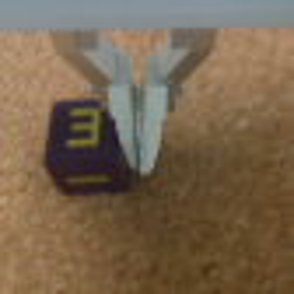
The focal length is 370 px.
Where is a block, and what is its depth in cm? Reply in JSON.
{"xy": [85, 152], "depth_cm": 16.4}
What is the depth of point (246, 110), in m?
0.206
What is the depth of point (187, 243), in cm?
16.9
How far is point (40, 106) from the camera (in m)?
0.219
